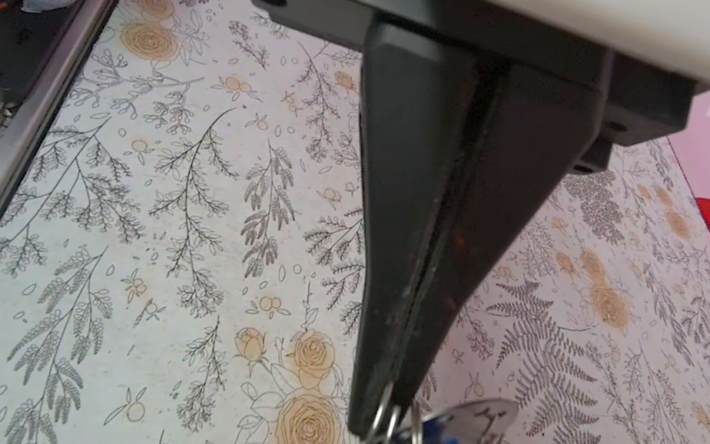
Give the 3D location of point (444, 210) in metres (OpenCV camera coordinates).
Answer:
(0.018, -0.002, 0.100)

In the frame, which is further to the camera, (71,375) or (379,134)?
(71,375)

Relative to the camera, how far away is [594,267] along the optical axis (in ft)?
1.63

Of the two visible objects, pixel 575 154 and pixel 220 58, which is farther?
pixel 220 58

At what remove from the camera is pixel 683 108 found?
108mm

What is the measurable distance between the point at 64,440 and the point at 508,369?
11.02 inches

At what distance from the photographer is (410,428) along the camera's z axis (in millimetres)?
118

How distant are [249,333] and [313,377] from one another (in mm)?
47

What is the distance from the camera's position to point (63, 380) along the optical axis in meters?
0.28

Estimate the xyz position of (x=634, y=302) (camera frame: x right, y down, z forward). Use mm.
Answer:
(282, 75, 495)

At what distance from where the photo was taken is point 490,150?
0.307 ft

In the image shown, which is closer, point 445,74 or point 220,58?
point 445,74

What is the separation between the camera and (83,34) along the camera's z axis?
38.9 cm

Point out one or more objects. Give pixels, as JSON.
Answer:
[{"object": "tag", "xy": [442, 432]}]

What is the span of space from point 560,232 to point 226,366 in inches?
13.53

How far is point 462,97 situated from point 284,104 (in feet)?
1.18

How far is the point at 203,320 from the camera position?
321 mm

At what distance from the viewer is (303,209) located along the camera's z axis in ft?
1.28
